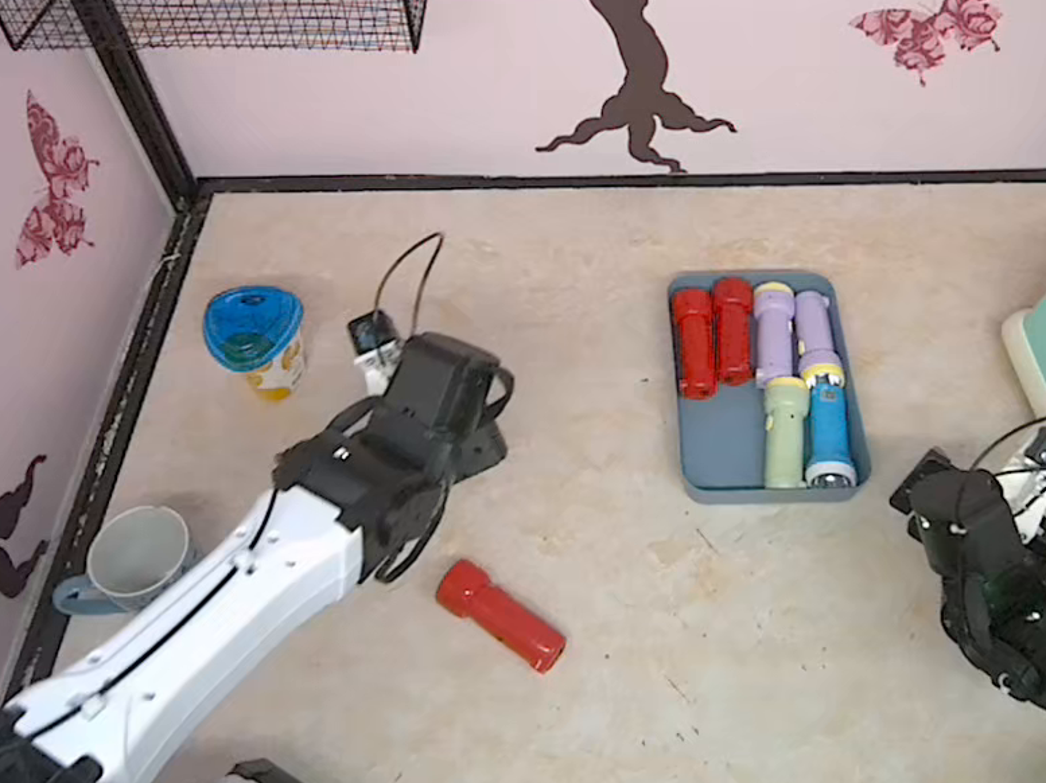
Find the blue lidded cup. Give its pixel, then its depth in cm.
(257, 331), 96.6 cm
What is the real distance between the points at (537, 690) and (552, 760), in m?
0.06
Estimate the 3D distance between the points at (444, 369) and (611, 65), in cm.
62.2
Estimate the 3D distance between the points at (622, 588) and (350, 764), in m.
0.27
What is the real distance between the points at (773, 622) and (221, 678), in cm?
54.2
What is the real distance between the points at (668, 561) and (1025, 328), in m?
0.45
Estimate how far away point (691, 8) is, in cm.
111.6
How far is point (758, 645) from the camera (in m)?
0.87
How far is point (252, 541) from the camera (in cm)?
52.3
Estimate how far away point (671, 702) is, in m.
0.84
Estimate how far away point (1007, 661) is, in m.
0.65
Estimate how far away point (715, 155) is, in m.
1.24
